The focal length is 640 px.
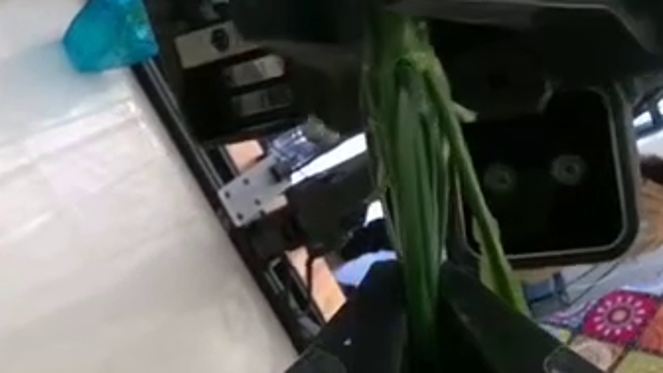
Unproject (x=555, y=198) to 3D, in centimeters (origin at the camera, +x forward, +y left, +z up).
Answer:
(16.4, -5.8, -0.3)

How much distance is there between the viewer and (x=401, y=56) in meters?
0.092

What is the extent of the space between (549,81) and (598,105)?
0.030 metres

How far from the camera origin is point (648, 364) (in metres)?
2.929

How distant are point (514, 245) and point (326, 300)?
72.6cm

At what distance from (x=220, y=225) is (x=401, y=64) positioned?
0.699 meters

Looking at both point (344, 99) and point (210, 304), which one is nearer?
point (344, 99)

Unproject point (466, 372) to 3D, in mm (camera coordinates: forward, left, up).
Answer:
(77, -17, -23)

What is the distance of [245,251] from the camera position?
0.780 metres

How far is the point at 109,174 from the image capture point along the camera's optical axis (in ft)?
2.119

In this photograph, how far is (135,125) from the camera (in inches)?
28.15

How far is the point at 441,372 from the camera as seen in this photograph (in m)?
0.089

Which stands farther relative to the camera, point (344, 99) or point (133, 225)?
point (133, 225)

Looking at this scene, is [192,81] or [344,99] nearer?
[344,99]

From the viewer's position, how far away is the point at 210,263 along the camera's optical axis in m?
0.725

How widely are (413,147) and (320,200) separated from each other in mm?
633

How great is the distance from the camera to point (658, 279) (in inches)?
132.24

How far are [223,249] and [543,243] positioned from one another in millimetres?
622

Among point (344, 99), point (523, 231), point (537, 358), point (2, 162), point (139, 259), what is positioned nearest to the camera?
point (537, 358)

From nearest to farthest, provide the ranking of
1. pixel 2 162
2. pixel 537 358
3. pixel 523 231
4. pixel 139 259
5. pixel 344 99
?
1. pixel 537 358
2. pixel 344 99
3. pixel 523 231
4. pixel 2 162
5. pixel 139 259

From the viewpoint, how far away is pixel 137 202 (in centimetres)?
66.3

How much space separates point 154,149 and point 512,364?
2.278 feet

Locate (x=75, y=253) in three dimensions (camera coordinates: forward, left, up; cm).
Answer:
(56.9, 22.3, -5.9)
